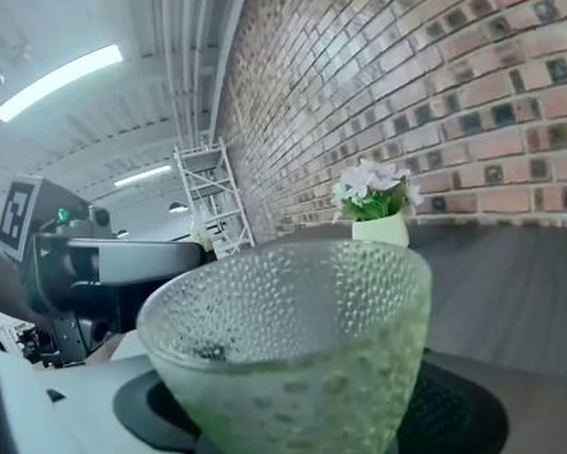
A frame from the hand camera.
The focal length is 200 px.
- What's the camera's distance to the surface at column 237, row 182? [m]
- 2.587 metres
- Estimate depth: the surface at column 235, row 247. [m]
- 2.693 metres
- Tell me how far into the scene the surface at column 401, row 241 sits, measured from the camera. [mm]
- 379 millimetres
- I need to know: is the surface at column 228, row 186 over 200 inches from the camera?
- no
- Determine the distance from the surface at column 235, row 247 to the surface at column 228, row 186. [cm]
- 83.5 centimetres
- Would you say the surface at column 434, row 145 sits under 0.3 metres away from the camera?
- no
